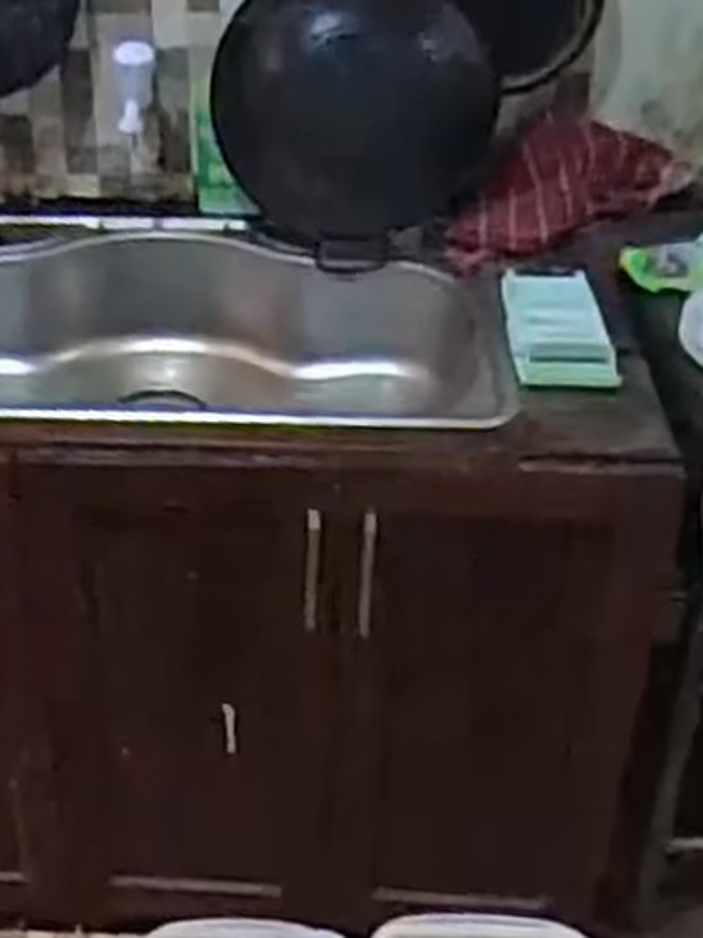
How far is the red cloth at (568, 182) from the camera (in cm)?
161.9
